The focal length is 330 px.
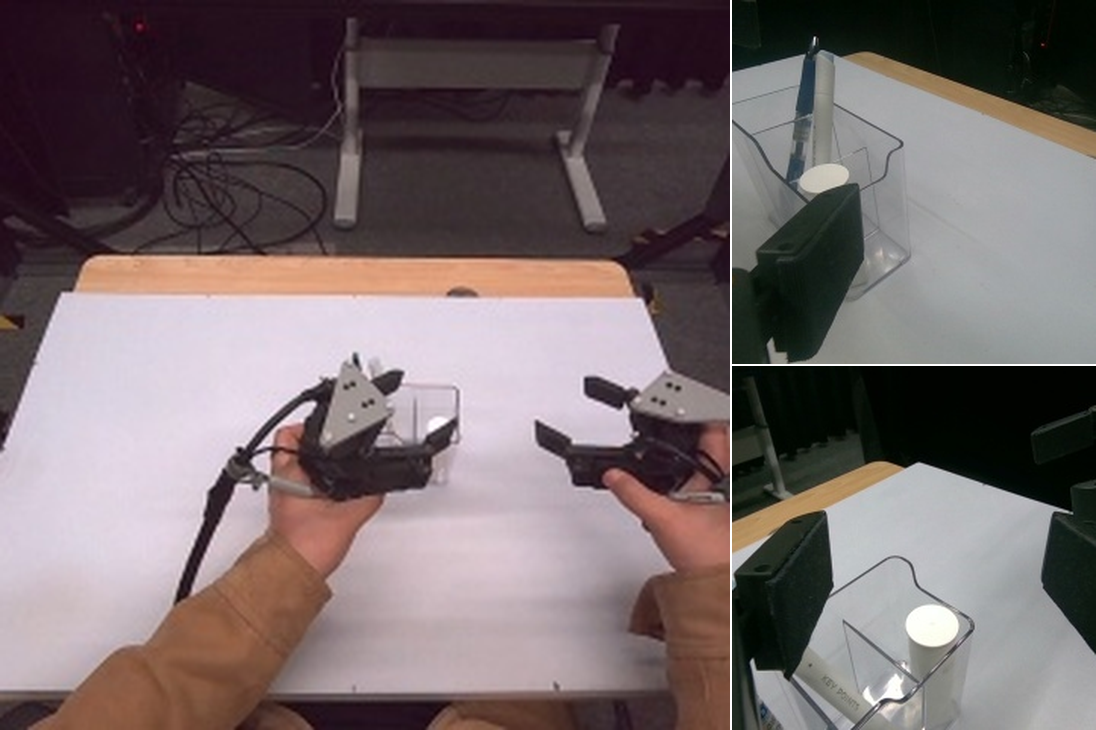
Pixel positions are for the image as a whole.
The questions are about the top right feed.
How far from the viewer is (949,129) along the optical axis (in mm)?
410

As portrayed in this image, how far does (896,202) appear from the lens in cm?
20.9

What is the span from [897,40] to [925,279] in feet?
4.443

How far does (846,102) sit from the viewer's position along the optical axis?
47.9cm

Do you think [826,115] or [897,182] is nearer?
[897,182]

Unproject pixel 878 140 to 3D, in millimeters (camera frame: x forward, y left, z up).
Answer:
(214, 22, 27)

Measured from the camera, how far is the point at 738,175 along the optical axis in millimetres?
348

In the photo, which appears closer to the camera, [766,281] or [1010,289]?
[766,281]

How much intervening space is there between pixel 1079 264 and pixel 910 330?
13.7cm

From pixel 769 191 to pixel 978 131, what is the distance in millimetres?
255

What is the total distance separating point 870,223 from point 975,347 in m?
0.099

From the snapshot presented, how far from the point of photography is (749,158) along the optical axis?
23.1 centimetres

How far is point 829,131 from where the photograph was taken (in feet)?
0.770

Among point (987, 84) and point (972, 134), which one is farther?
point (987, 84)

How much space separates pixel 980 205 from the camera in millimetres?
298

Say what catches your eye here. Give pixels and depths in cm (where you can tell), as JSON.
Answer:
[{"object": "white pen", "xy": [825, 107], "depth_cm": 22.9}, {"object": "clear plastic holder", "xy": [889, 212]}, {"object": "blue pen", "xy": [800, 114], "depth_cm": 24.5}]

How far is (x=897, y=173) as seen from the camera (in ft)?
0.652

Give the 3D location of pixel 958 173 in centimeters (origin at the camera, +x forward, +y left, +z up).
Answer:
(33.8, -4.7, 0.9)
